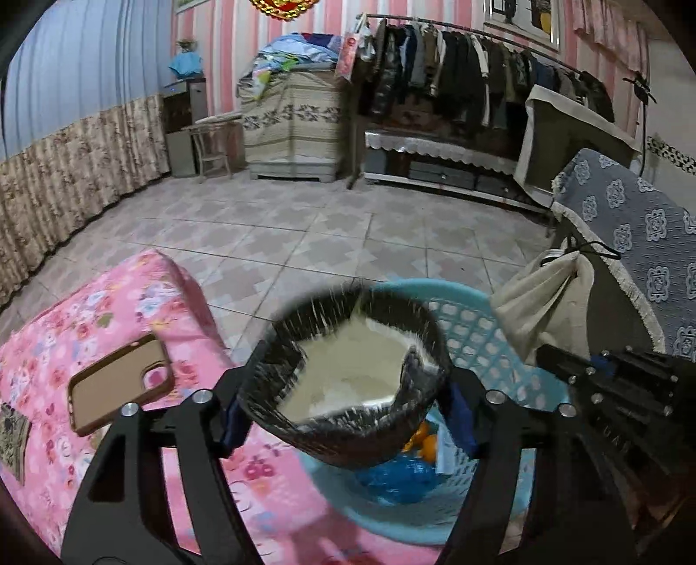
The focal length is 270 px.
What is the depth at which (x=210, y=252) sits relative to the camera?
1.186m

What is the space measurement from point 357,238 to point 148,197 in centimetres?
198.9

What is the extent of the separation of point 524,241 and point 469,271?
0.643 m

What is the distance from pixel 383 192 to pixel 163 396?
1.829 m

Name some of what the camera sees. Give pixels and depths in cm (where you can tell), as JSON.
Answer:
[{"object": "blue plastic basket", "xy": [474, 330], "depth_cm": 28.3}, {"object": "pink flowered bed cover", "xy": [131, 313], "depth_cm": 24.6}, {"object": "brown-cased phone", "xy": [118, 387]}, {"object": "clothes rack", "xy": [470, 82], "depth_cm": 122.2}, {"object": "blue bag", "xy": [400, 478]}, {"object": "beige drawstring bag", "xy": [539, 300], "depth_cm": 14.2}]

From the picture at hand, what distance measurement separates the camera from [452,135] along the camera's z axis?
5.908 ft

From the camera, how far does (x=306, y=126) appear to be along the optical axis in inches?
65.78

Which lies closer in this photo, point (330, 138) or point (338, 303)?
point (338, 303)

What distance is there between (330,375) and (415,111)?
2.245 m

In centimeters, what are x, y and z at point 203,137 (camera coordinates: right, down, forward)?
(-138.6, -133.8, 206.2)

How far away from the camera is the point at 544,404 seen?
0.608 ft

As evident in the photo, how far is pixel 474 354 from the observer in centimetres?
29.2

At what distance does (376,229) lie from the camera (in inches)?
54.98

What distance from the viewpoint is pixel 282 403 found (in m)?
0.082

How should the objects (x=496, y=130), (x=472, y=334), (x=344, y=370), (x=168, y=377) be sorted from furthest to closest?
(x=496, y=130), (x=472, y=334), (x=168, y=377), (x=344, y=370)

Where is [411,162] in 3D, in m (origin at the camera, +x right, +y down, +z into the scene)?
(0.455, -0.827, 1.785)

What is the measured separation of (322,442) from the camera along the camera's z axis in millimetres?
68

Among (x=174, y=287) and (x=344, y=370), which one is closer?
(x=344, y=370)
